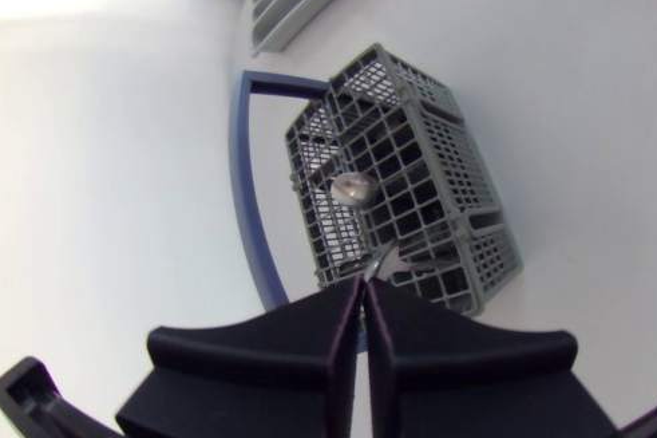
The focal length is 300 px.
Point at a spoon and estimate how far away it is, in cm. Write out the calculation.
Position in the image: (352, 189)
Endpoints: (331, 190), (378, 190)
Span in pixels = 378 - 331 = 47 px
Physical span ≈ 3.4 cm
Depth = focal length * physical span / span in pixels = 300 * 3.4 / 47 = 21.7 cm
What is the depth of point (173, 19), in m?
0.670
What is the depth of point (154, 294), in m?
0.460
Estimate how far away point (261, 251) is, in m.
0.161
